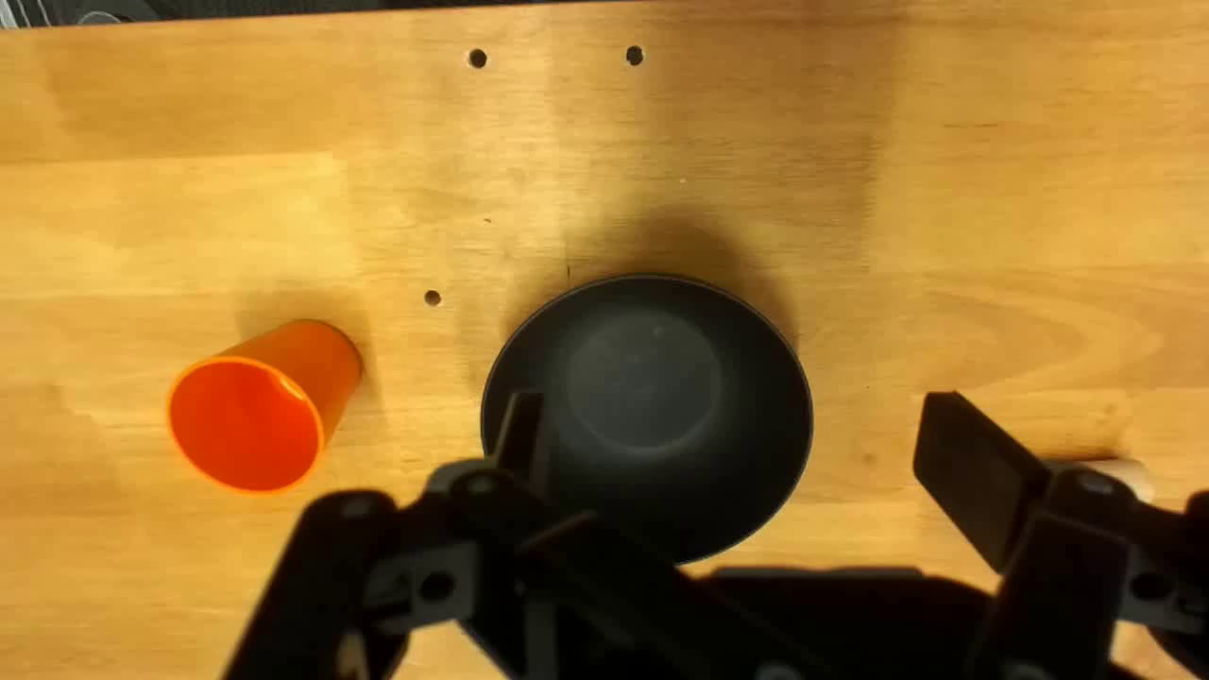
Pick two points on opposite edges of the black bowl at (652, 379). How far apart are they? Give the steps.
True span: about 16.2 cm
Edges: (510, 338), (801, 475)
Span in pixels = sqrt((801 - 510)^2 + (475 - 338)^2) = 322 px
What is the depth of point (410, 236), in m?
0.389
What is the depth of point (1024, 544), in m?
0.093
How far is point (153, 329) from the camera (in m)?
0.415
